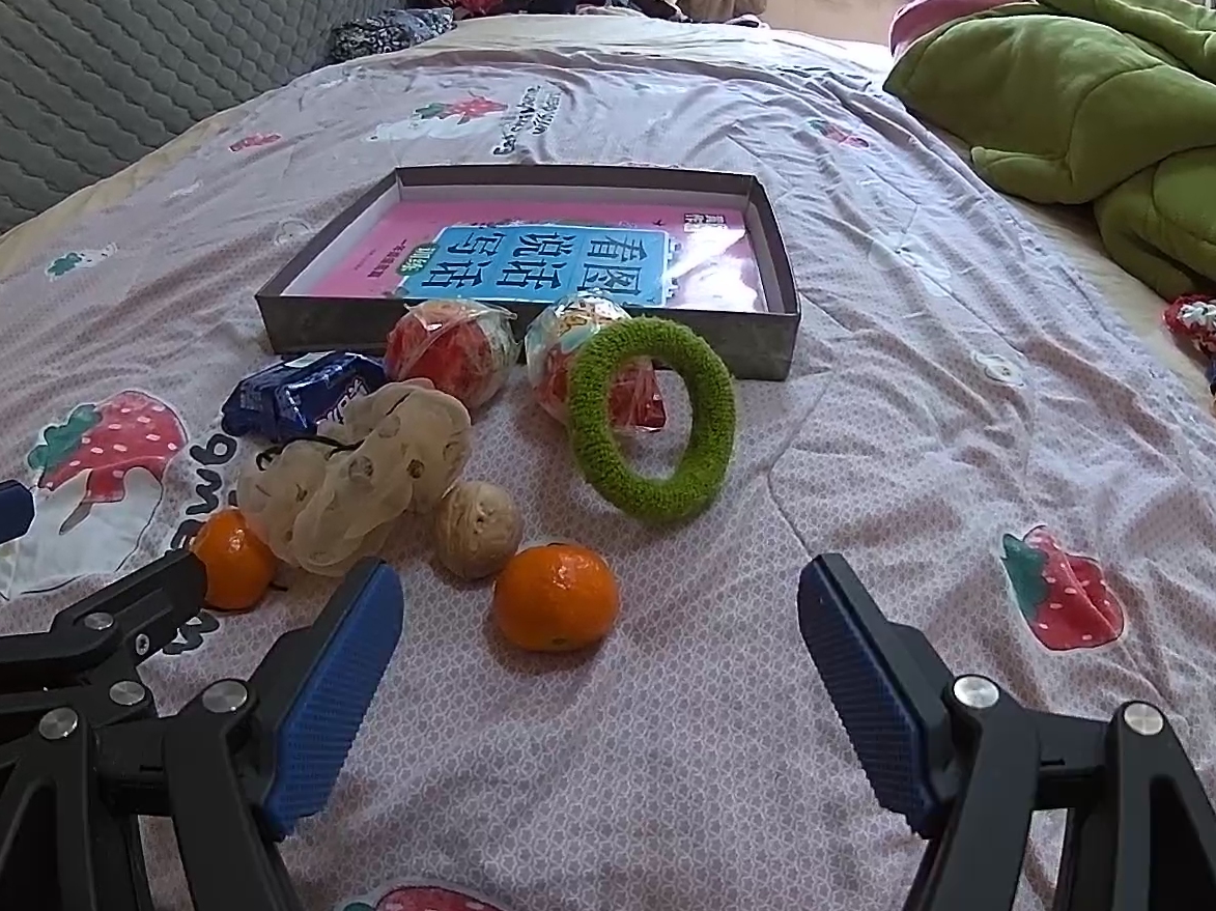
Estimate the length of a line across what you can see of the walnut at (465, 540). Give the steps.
Actual size: about 3.6 cm
Edges: (444, 570), (504, 489)
Size in pixels = sqrt((504 - 444)^2 + (570 - 489)^2) = 101 px
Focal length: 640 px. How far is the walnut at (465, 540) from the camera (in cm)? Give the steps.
Distance = focal length * actual size / size in pixels = 640 * 3.6 / 101 = 22.8 cm
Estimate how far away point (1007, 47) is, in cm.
59.3
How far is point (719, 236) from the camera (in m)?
0.443
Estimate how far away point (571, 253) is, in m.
0.420
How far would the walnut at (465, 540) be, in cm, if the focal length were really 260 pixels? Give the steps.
Distance = focal length * actual size / size in pixels = 260 * 3.6 / 101 = 9.3 cm
